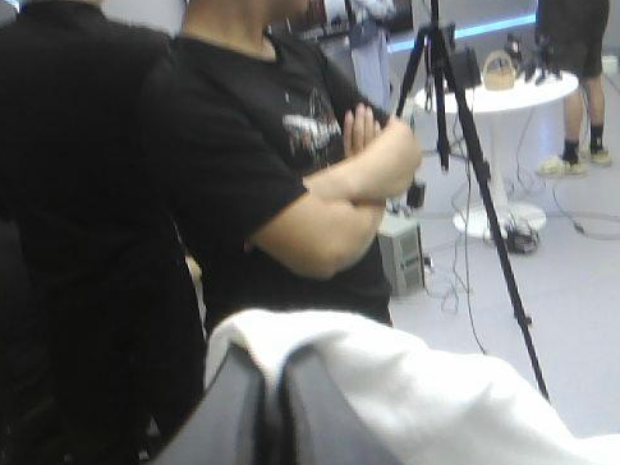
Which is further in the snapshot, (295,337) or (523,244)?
(523,244)

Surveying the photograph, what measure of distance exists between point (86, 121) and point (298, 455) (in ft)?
3.270

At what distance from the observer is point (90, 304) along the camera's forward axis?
3.677 feet

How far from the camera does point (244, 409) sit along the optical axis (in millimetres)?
89

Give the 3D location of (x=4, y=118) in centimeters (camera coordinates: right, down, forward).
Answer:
(-49.0, -18.4, 98.8)

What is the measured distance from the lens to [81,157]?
3.314 ft

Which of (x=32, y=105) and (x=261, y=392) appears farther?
(x=32, y=105)

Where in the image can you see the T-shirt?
(477, 441)

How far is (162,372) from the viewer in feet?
3.869

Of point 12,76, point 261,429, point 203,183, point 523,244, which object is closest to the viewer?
point 261,429

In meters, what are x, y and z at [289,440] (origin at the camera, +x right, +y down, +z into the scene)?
(-0.003, 0.029, 0.090)

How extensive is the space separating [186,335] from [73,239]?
274mm

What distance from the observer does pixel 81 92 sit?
0.976 meters

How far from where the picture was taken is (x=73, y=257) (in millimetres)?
1087

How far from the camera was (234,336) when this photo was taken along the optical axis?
0.114 m

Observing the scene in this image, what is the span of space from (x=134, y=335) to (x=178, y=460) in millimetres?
1139

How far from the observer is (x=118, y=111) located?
0.992 m

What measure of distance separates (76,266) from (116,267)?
7.1cm
